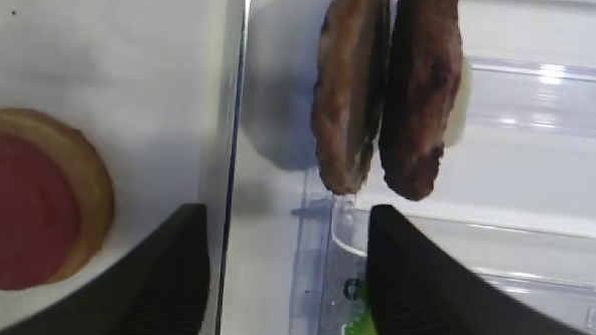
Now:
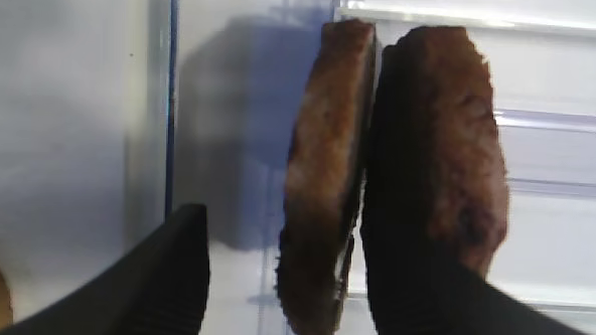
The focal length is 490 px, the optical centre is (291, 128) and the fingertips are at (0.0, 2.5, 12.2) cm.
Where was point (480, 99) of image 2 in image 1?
[447, 0]
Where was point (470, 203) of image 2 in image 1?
[436, 61]
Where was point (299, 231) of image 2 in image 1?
[327, 79]
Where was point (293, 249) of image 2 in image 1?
[323, 91]
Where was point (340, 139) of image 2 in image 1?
[352, 17]
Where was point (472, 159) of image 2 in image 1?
[439, 31]
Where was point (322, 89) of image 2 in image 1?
out of view
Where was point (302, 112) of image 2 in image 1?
[331, 5]
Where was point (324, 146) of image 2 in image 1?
[343, 22]
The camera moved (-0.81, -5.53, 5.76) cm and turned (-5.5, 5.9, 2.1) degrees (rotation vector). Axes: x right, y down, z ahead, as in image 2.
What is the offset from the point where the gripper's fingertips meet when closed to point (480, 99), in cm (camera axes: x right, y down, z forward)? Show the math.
Match in image 1: (447, 0)
Lens distortion: small
Corrected for the turn = (447, 0) rotated by (5.5, -5.9, -2.1) degrees = (391, -52)
Parallax in y = -52 - 99 = -151 px
Pixels from centre = -52 - 128 = -180 px
Depth = (focal length * move down - pixels from centre * move ahead) / parallax = (490 * (-5.53) - (-180) * 5.76) / (-151) = (-2709.7 - (-1036.8)) / (-151) = -1672.9 / (-151) = 11.1 cm
Right of the camera = (x - centre x) * depth / focal length = (480 - 291) * 11.1 / 490 = 4.3 cm
Down from the camera = (y - centre y) * depth / focal length = (99 - 128) * 11.1 / 490 = -0.7 cm
Offset = (right, down, depth) - fingertips = (4.3, -0.7, 11.1) - (0.0, 2.5, 12.2) = (4.3, -3.2, -1.1) cm
Is that point where the fingertips would close? no
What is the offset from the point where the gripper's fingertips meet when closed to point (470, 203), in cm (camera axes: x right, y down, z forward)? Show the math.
Match in image 1: (436, 61)
Lens distortion: small
Corrected for the turn = (436, 61) rotated by (5.5, -5.9, -2.1) degrees = (381, 10)
Parallax in y = 10 - 203 = -193 px
Pixels from centre = 10 - 128 = -118 px
Depth = (focal length * move down - pixels from centre * move ahead) / parallax = (490 * (-5.53) - (-118) * 5.76) / (-193) = (-2709.7 - (-679.68)) / (-193) = -2030.02 / (-193) = 10.5 cm
Right of the camera = (x - centre x) * depth / focal length = (470 - 291) * 10.5 / 490 = 3.8 cm
Down from the camera = (y - centre y) * depth / focal length = (203 - 128) * 10.5 / 490 = 1.6 cm
Offset = (right, down, depth) - fingertips = (3.8, 1.6, 10.5) - (0.0, 2.5, 12.2) = (3.8, -0.9, -1.7) cm
Is that point where the fingertips would close? maybe
